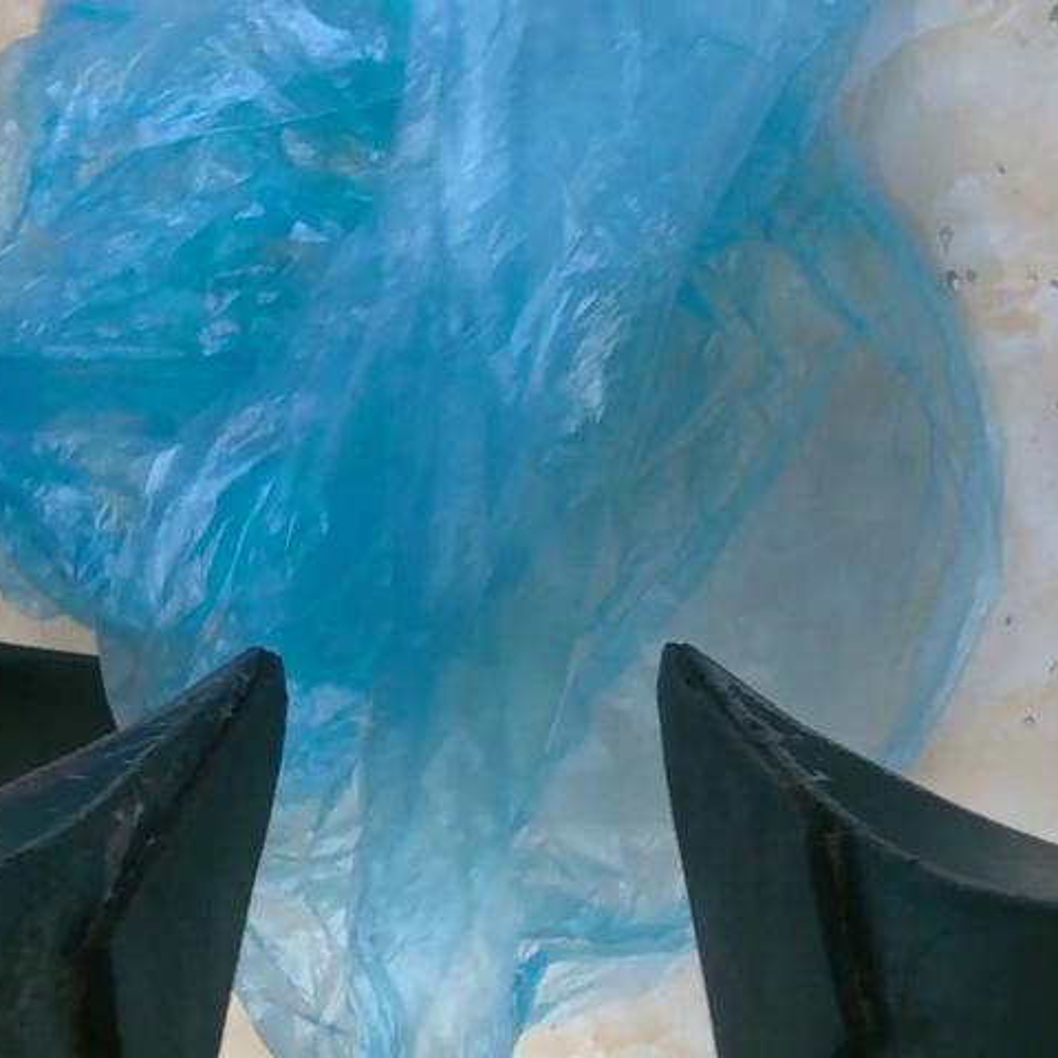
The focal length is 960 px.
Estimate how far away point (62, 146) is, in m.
0.194
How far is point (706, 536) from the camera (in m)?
0.175
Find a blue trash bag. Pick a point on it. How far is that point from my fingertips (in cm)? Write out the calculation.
Where the fingertips would meet: at (471, 667), depth ≈ 14.9 cm
Blue trash bag: at (408, 362), depth ≈ 15.5 cm
Forward = object depth − fingertip depth = 15.5 − 14.9 = 0.6 cm
Right of the fingertips ≈ -1.0 cm
Down from the fingertips ≈ -4.9 cm
Distance = √(forward² + right² + down²) = √(0.6² + (-1.0)² + (-4.9)²) = 5.0 cm
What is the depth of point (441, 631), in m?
0.160
